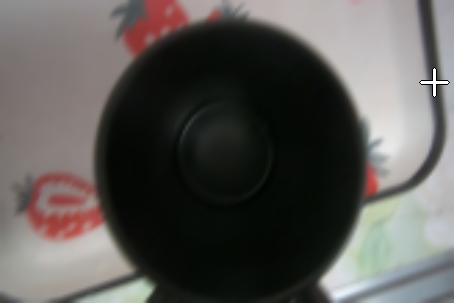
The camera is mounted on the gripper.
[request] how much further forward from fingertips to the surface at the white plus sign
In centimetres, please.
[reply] 9.8 cm.
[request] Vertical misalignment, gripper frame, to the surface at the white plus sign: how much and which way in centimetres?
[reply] 7.0 cm up.
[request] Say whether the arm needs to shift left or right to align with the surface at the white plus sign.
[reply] Right.
